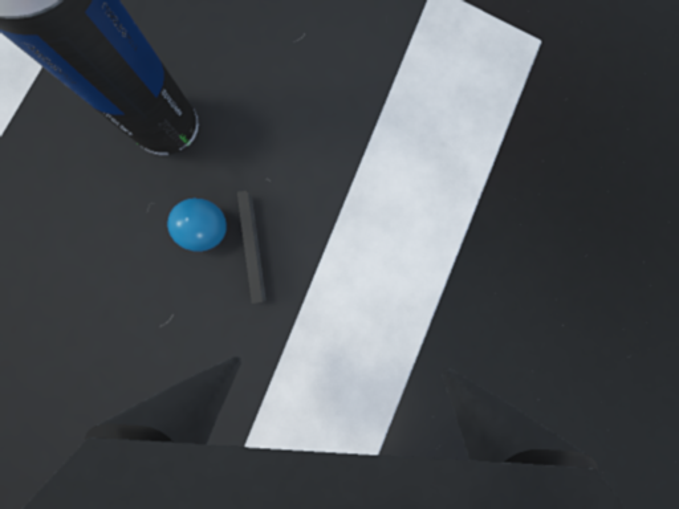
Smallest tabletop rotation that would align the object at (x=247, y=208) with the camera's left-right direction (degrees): 81 degrees
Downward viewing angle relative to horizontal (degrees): 82 degrees
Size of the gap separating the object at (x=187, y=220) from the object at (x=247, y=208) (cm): 1.1 centimeters
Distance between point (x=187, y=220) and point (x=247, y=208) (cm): 4.4 centimeters
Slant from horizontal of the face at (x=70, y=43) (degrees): 90 degrees
